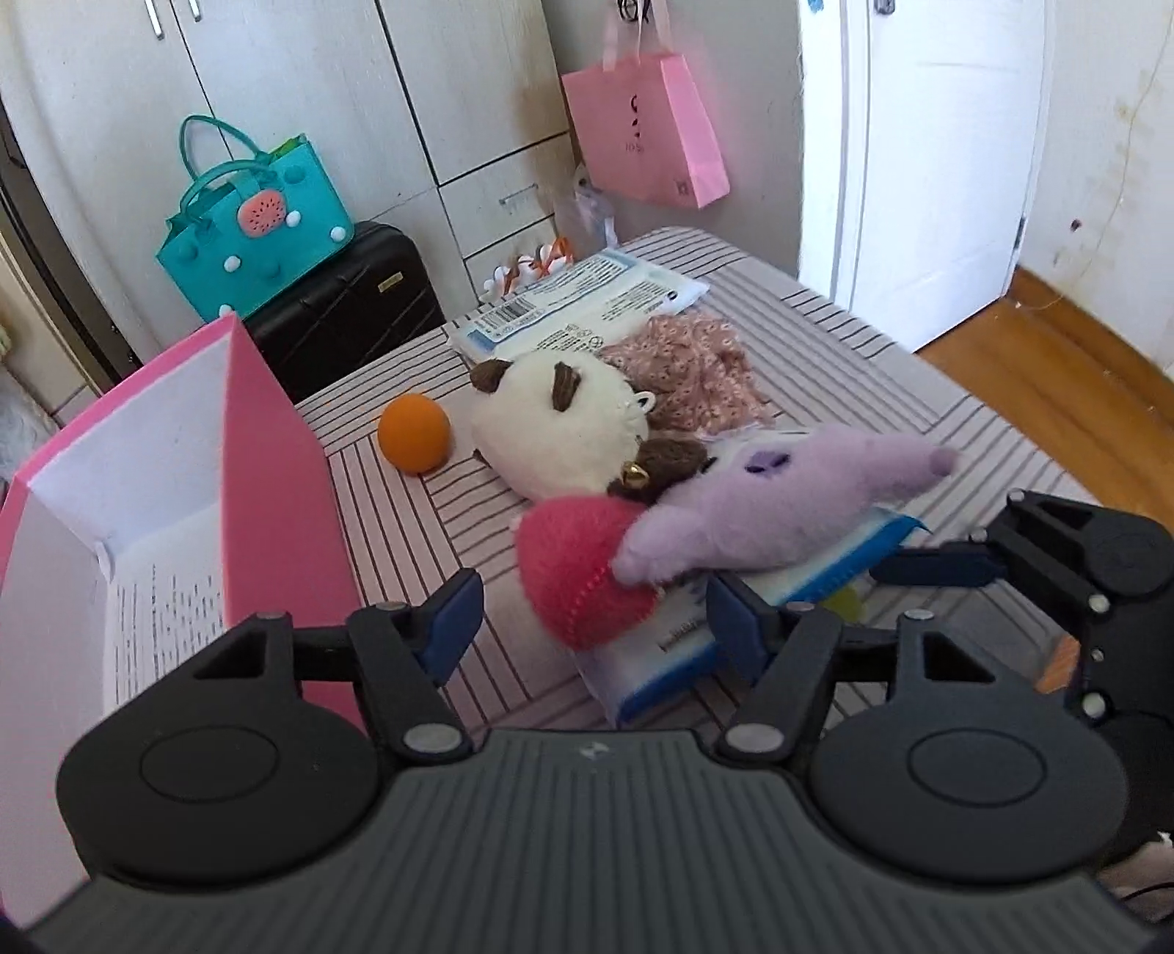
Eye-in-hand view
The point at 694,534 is 75 mm above the table.
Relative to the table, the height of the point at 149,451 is 65 mm.
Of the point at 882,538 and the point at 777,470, the point at 882,538 is lower.
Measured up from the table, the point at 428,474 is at 0 mm.
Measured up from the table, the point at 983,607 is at 0 mm.
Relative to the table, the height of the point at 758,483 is 80 mm.
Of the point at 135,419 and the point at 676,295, the point at 676,295 is lower.
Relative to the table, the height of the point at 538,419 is 62 mm.
